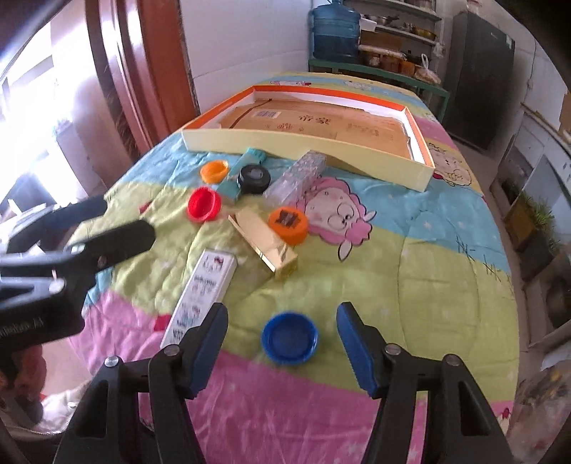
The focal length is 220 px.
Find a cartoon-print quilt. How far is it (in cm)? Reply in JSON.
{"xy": [410, 250], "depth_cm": 15.5}
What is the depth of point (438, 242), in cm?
15.8
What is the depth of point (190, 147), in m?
0.248
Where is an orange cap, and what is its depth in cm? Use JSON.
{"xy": [214, 171], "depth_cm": 21.1}
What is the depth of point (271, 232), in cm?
14.6
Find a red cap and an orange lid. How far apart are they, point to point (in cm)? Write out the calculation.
Red cap: at (203, 203), depth ≈ 18.1 cm
Orange lid: at (288, 221), depth ≈ 15.9 cm
Difference in the image plane ≈ 7.6 cm
Depth difference = 18.1 - 15.9 = 2.2 cm
Straight-line distance = √(difference in the image plane² + depth difference²) = √(7.6² + 2.2²) = 7.9 cm
